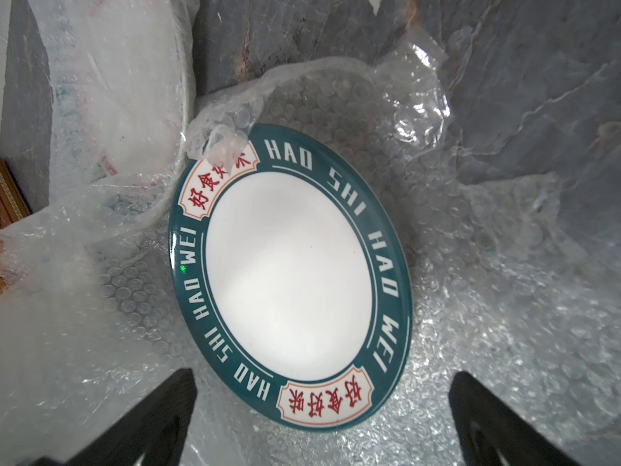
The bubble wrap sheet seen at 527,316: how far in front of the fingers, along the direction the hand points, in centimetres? 3.8 cm.
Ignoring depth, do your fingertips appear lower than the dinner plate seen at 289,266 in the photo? Yes.
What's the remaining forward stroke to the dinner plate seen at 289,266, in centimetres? 9.7 cm.
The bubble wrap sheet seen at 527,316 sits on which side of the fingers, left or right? Right.
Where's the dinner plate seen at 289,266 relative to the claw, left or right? Left.
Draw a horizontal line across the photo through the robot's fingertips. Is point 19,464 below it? Yes.
